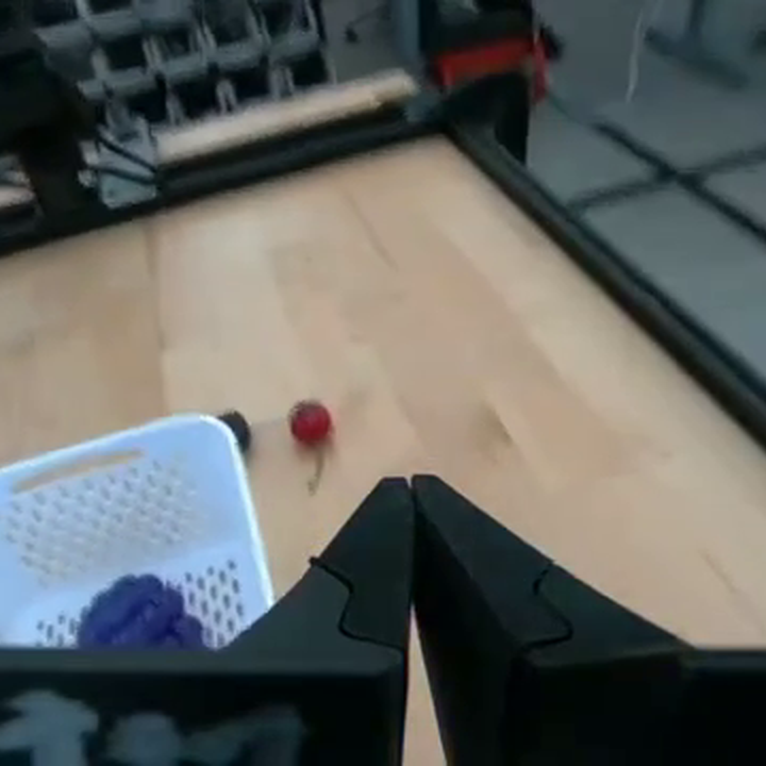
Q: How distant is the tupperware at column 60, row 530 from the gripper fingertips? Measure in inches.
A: Estimated at 10.6 in.
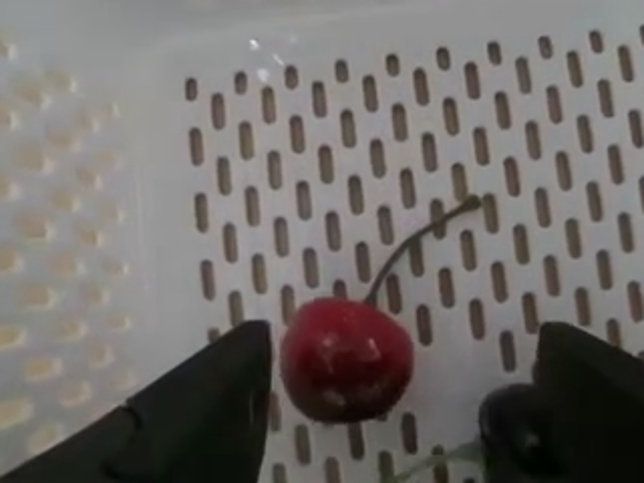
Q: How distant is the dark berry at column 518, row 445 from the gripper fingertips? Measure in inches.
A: Estimated at 1.0 in.
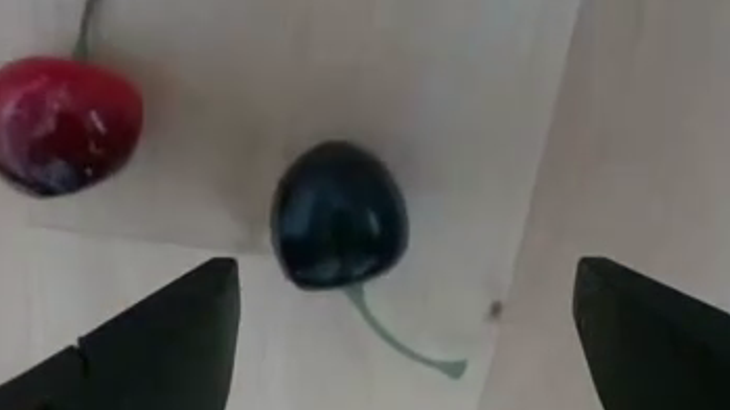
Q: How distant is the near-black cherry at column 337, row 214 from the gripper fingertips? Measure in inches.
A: Estimated at 0.7 in.
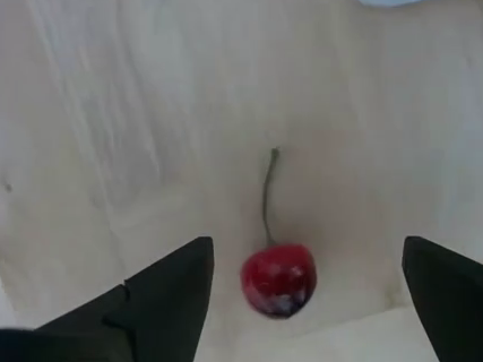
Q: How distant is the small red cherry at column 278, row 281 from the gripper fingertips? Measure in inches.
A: Estimated at 0.6 in.
